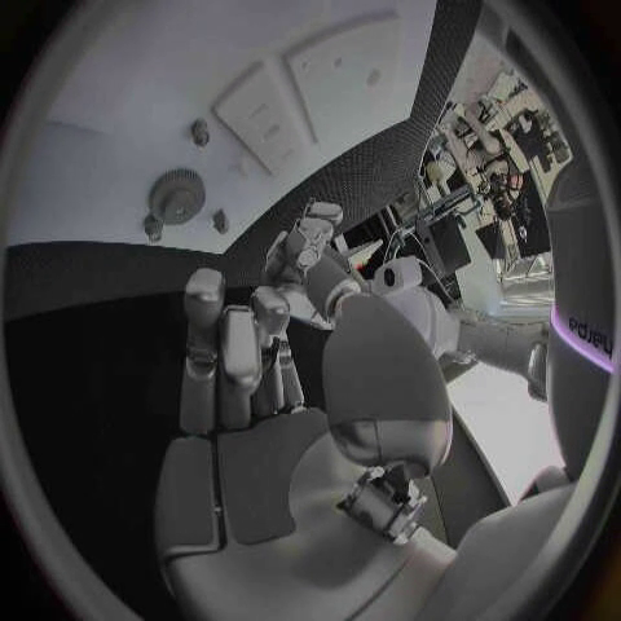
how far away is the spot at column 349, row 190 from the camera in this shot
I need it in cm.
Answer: 35.2 centimeters
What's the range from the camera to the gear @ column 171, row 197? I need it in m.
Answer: 0.124 meters
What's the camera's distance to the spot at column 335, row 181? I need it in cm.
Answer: 29.5 centimeters
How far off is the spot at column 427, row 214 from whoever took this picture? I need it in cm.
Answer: 94.1 centimeters
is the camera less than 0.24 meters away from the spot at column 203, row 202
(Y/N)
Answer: Y
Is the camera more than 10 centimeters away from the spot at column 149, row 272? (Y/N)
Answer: Y
